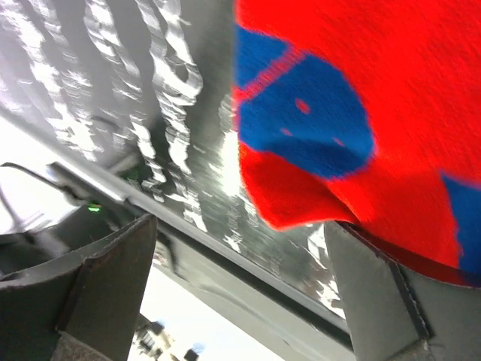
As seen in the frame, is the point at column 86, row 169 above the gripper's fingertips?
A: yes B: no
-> A
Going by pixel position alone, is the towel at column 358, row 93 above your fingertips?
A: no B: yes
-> B
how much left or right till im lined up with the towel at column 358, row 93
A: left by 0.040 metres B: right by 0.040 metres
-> B
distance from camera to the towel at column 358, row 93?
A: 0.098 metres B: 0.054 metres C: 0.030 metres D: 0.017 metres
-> A
